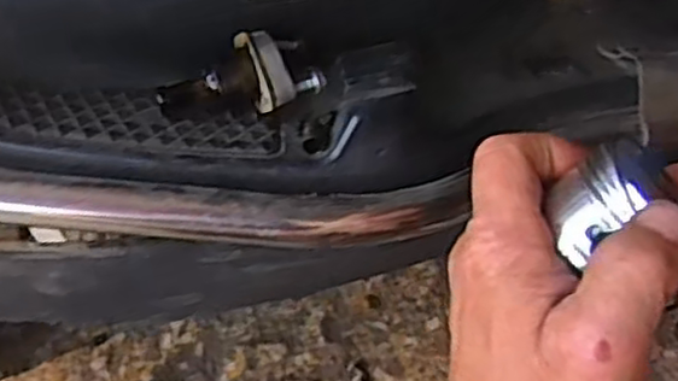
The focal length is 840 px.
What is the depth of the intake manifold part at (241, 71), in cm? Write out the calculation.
Opposite edges: (163, 114), (298, 46)
Physical span ≈ 7.0 cm
Span in the image = √((298 - 163)² + (114 - 46)²) = 151 px
Depth = focal length · physical span / span in the image = 840 · 7.0 / 151 = 38.9 cm
